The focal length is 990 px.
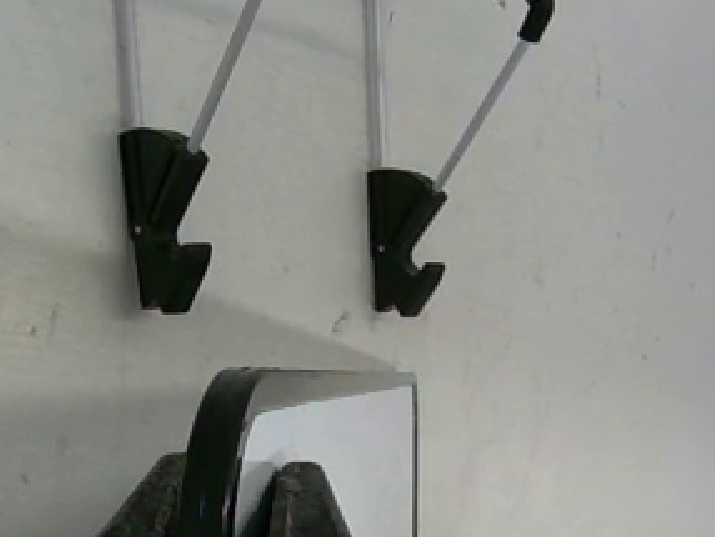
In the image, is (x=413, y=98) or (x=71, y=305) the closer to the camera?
(x=71, y=305)

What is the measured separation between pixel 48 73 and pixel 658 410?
510mm

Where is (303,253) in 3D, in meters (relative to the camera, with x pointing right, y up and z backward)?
(-0.026, 0.007, -0.466)

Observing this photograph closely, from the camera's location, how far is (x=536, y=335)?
0.605 meters

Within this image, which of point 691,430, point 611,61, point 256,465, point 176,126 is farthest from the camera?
point 691,430

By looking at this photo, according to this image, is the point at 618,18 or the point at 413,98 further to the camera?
the point at 618,18

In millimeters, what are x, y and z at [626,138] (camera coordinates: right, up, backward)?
(182, 87, -699)

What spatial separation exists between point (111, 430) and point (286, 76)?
18.6 cm

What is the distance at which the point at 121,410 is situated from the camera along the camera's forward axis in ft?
1.263

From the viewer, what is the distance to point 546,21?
0.443 m

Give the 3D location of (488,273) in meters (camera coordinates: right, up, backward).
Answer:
(0.074, -0.004, -0.573)

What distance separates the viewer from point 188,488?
0.116m

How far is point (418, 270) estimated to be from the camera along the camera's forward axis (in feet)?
1.616

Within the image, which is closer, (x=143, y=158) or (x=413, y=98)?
(x=143, y=158)

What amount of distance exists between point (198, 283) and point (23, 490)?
0.341 ft

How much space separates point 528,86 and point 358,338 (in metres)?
0.215

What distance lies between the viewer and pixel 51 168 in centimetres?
37.0

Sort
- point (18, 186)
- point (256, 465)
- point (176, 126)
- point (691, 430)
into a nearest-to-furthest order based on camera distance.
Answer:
1. point (256, 465)
2. point (18, 186)
3. point (176, 126)
4. point (691, 430)

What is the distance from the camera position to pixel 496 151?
1.921ft

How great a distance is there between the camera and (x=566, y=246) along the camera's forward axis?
63.7 centimetres

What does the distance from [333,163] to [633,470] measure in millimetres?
344

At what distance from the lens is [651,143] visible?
2.384ft

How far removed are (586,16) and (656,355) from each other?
24.0 cm
